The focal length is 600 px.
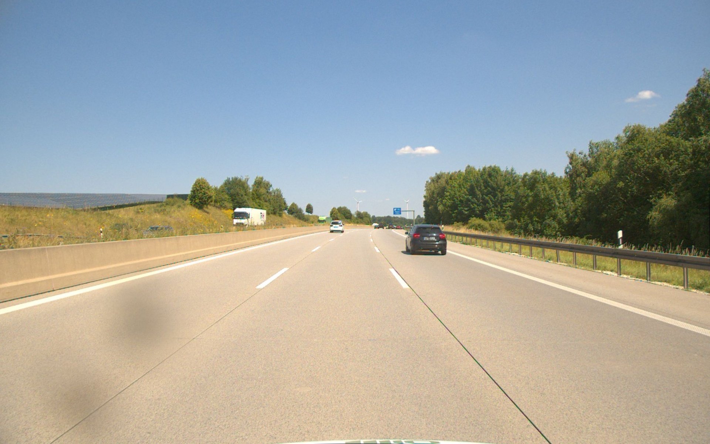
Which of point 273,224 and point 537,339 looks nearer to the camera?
point 537,339

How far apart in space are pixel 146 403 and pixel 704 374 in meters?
5.50

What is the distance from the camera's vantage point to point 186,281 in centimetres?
1528

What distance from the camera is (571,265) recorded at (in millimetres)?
22206

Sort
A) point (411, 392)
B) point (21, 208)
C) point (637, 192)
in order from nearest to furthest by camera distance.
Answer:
point (411, 392)
point (637, 192)
point (21, 208)

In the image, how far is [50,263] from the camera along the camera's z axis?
42.3 ft

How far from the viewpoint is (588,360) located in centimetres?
682

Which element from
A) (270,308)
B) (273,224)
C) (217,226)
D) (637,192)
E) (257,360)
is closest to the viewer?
(257,360)

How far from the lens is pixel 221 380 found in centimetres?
572

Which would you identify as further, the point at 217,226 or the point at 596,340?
the point at 217,226

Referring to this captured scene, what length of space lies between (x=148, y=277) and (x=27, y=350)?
9.27 meters

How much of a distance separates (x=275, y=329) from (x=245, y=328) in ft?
1.43

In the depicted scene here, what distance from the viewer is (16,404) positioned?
5.01 meters

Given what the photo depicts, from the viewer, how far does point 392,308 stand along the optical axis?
35.2 feet

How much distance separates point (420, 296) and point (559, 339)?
4.72m

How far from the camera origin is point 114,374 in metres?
5.92

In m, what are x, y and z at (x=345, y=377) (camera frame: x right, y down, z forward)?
(-0.16, 1.51, 5.95)

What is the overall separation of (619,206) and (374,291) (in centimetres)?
3791

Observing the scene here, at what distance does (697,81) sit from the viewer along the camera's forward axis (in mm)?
40402

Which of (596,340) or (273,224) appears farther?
(273,224)

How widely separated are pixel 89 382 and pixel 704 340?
7.52m

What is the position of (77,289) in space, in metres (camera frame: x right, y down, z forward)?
(-6.16, 1.48, 12.98)

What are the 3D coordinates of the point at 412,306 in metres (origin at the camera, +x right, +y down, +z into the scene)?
(0.94, 1.54, 10.95)
